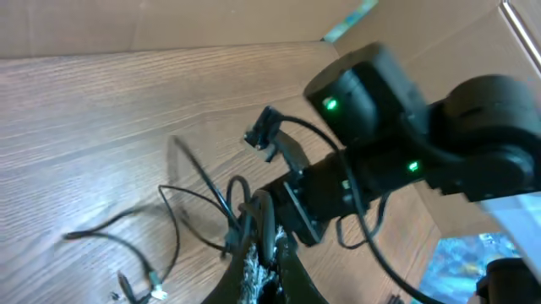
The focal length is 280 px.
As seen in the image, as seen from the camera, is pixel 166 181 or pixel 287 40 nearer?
pixel 166 181

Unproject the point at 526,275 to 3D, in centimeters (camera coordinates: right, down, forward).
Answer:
(28.3, 13.7, 30.3)

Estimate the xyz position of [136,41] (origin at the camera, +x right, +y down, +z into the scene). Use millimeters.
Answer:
(-248, -204, 502)

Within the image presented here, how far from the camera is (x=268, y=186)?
26.0 cm

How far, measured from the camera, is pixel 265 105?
2.221 ft

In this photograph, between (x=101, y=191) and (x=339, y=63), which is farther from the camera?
(x=101, y=191)

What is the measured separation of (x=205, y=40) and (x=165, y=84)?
0.501ft

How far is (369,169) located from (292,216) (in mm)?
80

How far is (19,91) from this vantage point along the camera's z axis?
38.7 centimetres

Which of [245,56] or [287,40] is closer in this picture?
[245,56]

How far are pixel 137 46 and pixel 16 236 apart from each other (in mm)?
359

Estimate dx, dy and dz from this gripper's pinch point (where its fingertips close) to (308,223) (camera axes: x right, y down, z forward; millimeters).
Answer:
(35, 31, 153)

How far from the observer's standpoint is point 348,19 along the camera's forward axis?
3.048ft

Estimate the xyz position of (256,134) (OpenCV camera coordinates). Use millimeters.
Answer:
(-15, -18, 277)

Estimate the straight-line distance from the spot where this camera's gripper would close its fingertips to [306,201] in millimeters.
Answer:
169

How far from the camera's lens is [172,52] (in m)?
0.57

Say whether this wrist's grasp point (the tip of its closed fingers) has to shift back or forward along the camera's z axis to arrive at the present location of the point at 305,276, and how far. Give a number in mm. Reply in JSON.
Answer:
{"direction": "back", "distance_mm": 30}

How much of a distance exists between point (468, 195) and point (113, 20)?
20.37 inches

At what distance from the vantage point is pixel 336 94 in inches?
8.18

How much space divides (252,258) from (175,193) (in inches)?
16.64

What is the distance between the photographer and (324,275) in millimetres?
587

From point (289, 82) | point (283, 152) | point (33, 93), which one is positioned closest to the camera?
point (283, 152)

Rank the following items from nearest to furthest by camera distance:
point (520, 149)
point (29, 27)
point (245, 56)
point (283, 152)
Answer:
point (520, 149) → point (283, 152) → point (29, 27) → point (245, 56)

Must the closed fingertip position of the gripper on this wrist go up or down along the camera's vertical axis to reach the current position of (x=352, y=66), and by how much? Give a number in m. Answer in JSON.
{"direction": "up", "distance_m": 0.098}

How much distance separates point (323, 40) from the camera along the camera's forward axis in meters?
0.99

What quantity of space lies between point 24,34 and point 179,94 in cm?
23.7

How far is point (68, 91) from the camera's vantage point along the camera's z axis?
1.396ft
